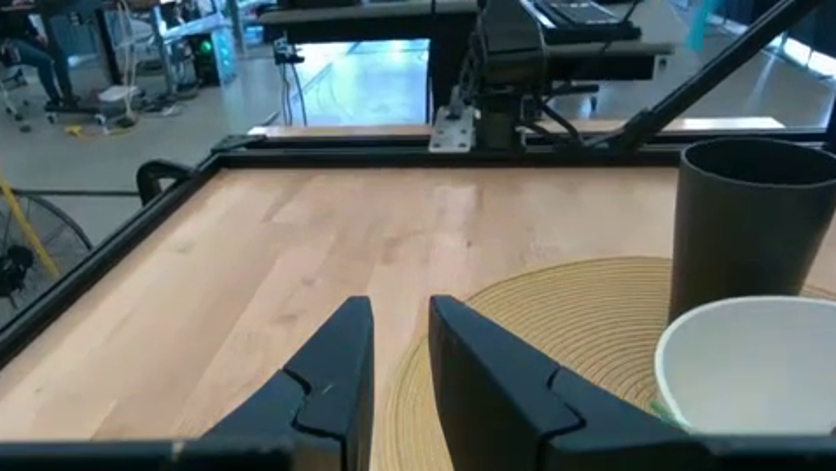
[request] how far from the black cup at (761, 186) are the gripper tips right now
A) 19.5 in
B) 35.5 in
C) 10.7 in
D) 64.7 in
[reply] C
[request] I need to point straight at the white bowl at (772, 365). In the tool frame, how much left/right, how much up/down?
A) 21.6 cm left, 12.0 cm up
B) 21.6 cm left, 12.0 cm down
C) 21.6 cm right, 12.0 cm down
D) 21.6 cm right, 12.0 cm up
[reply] C
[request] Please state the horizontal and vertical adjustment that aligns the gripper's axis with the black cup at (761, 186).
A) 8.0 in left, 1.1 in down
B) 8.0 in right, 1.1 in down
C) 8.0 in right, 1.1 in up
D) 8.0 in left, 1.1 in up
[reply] B
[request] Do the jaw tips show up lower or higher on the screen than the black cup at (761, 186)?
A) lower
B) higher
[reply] A
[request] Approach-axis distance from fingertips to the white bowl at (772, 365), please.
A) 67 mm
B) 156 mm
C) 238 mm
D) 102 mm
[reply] B
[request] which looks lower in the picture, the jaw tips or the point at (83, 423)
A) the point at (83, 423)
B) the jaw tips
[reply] A
